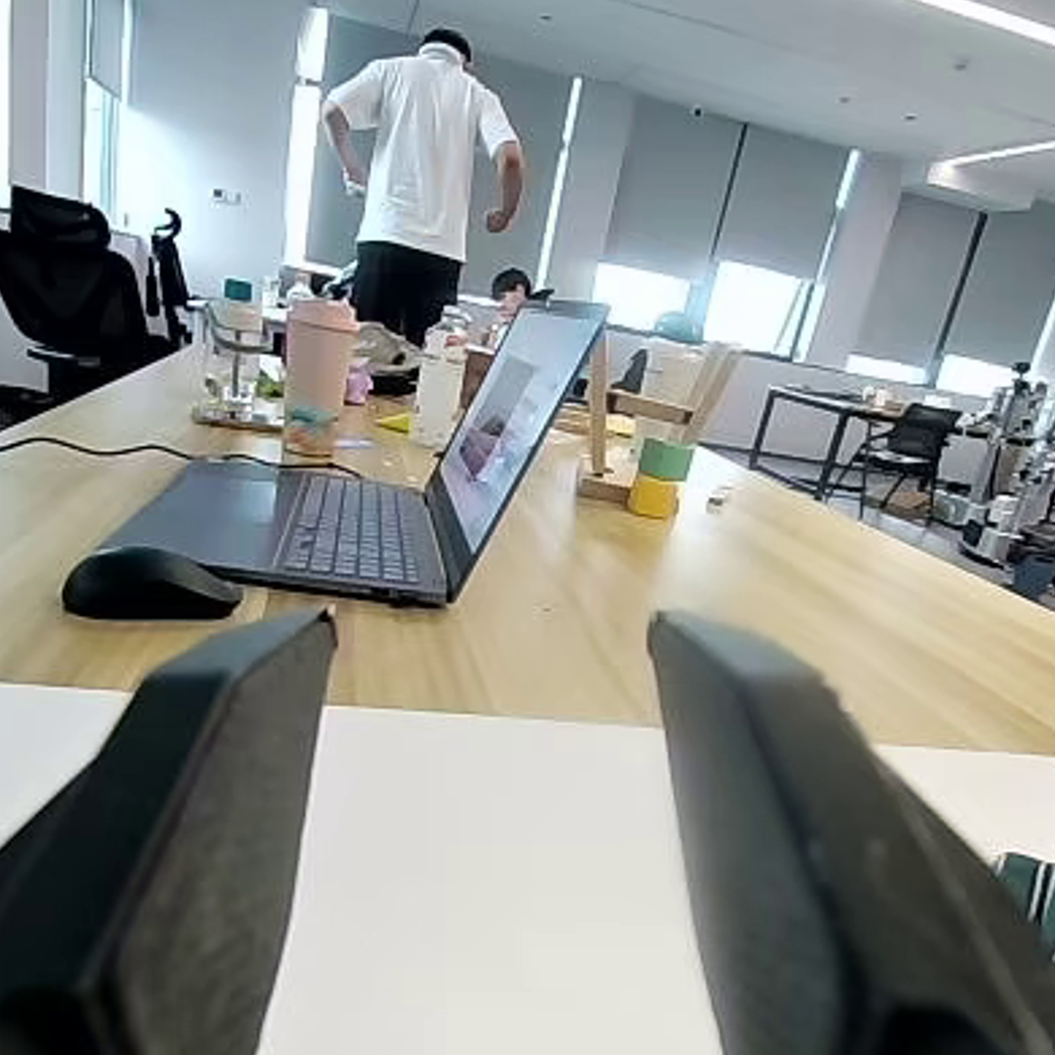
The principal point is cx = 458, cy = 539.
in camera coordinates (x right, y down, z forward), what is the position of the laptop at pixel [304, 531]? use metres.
(-0.121, -0.014, 0.611)
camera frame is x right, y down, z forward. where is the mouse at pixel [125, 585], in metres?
(-0.184, 0.019, 0.442)
